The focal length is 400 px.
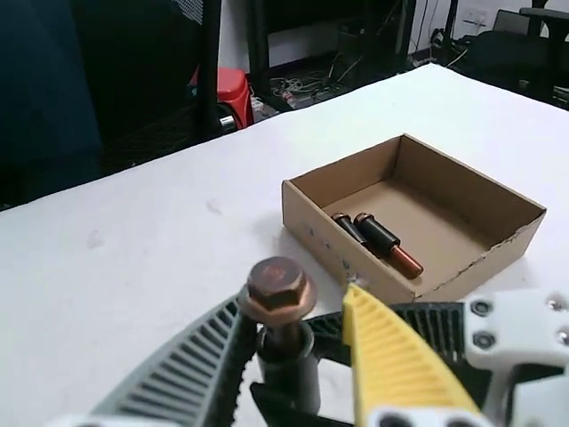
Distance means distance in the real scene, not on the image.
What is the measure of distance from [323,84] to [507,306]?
2.144 m

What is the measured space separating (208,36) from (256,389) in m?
0.602

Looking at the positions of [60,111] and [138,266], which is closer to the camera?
[138,266]

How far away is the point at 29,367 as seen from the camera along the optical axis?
0.892 ft

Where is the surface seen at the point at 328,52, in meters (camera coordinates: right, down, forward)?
(0.255, -0.972, 2.390)

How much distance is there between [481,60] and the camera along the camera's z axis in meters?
1.636

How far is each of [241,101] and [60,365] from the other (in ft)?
3.727

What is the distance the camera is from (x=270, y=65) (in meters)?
2.182

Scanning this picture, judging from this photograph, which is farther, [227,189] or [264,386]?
[227,189]

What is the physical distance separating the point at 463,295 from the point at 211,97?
54.6cm

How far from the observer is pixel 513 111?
0.543 metres

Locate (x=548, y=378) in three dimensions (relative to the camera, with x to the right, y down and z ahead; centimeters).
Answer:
(6.2, 3.8, 9.5)

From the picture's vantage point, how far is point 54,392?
0.849 ft

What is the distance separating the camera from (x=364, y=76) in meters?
2.154

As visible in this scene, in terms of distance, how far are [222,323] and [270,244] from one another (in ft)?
0.824

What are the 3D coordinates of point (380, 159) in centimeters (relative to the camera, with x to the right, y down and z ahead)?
(9.4, -5.6, 39.8)

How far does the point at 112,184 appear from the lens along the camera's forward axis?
426 millimetres

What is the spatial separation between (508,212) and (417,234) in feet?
0.245

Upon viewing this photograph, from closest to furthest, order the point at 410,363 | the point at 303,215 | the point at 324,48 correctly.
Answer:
the point at 410,363 < the point at 303,215 < the point at 324,48

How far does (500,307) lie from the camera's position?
0.111 metres

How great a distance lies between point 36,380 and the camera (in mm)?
265

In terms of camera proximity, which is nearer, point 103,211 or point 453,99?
point 103,211

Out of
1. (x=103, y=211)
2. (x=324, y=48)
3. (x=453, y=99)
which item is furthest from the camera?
(x=324, y=48)
